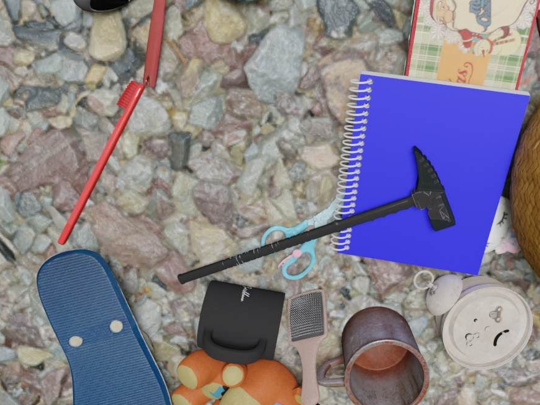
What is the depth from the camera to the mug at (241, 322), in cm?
63.2
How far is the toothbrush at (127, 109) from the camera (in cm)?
64.4
